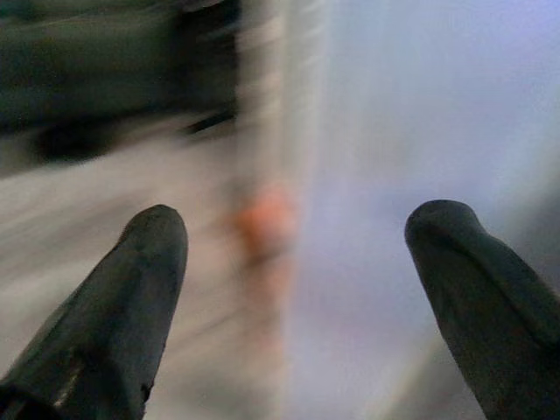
### Estimate the distance between the camera and the spot at pixel (228,398).
Maybe 79.3 cm.

### So how far away from us is the spot at pixel (458,236) in this picture?
The camera is 8.1 cm from the spot at pixel (458,236).

### Say how far the spot at pixel (108,265) is from the spot at pixel (509,263).
Close to 8.0 cm.

